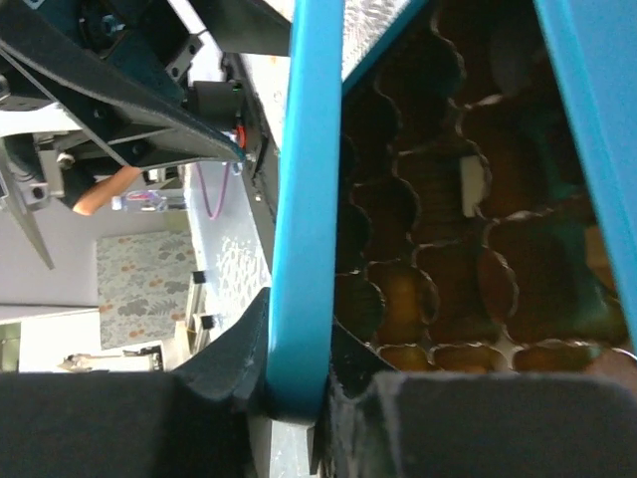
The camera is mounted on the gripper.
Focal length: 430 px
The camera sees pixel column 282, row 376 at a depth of 8.4 cm.
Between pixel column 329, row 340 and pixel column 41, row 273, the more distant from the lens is pixel column 41, row 273.
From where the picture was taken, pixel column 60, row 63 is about 18.8 cm away.
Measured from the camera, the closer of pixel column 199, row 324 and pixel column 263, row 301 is pixel column 263, row 301.
